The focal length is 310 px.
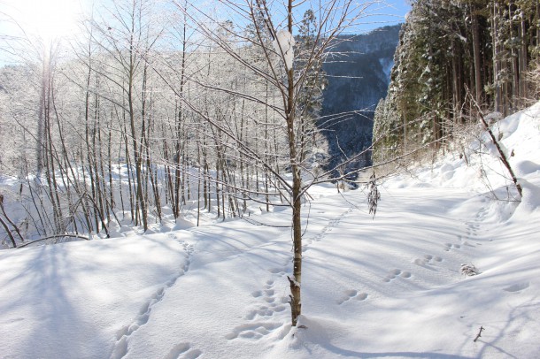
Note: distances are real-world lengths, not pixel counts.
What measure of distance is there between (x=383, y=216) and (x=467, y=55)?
17.2 meters

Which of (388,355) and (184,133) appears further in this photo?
(184,133)

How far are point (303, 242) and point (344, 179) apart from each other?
3469mm

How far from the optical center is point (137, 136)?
11430 millimetres

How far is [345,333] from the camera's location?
2.65m

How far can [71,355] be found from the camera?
2.49m

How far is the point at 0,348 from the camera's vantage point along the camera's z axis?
2484 mm

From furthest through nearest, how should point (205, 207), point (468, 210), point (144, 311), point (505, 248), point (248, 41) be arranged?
point (205, 207) > point (468, 210) > point (505, 248) > point (144, 311) > point (248, 41)

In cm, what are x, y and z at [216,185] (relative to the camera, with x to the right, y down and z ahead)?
(-48, 5, 273)

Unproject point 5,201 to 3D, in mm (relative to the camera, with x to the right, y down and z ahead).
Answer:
(-15811, 1298, 18250)

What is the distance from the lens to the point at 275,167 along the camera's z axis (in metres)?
2.66

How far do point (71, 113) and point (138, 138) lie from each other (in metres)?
5.32

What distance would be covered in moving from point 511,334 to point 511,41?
53.9 ft

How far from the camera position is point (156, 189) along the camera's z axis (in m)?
14.1

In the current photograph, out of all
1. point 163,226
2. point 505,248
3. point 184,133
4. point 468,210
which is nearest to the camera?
point 505,248

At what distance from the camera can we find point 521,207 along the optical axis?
6031 millimetres

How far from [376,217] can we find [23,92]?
1377 cm

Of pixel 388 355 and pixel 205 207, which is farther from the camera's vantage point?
pixel 205 207

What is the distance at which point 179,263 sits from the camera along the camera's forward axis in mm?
4582

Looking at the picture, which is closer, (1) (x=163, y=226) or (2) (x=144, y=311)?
(2) (x=144, y=311)

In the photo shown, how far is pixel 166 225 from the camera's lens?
1317 cm

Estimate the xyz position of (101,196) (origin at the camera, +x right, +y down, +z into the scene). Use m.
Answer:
(-8.76, 0.90, 15.84)

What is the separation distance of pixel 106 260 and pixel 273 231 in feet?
10.8
